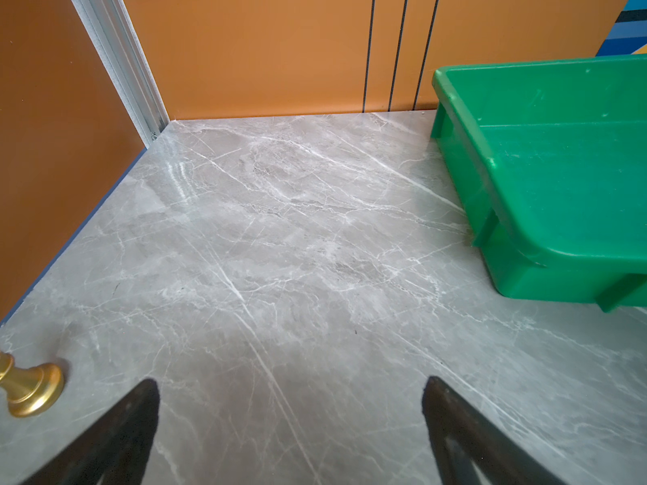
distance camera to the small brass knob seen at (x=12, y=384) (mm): 134
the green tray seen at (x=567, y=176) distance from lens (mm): 280
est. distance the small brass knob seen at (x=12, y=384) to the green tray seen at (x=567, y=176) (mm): 445
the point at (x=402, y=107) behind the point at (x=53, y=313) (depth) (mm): 229
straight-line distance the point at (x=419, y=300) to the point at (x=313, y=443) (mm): 109
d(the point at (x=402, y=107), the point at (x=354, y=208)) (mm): 240
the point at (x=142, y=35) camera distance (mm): 348
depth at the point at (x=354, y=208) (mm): 260
